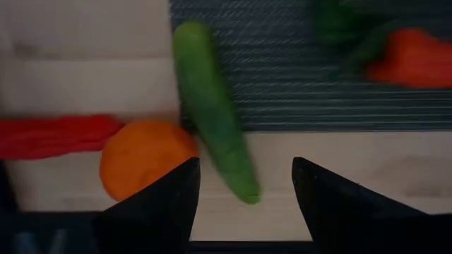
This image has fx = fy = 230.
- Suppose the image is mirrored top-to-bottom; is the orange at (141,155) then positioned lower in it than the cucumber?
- no
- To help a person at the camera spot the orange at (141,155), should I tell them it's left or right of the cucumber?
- left
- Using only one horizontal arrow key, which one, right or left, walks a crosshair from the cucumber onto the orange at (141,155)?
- left
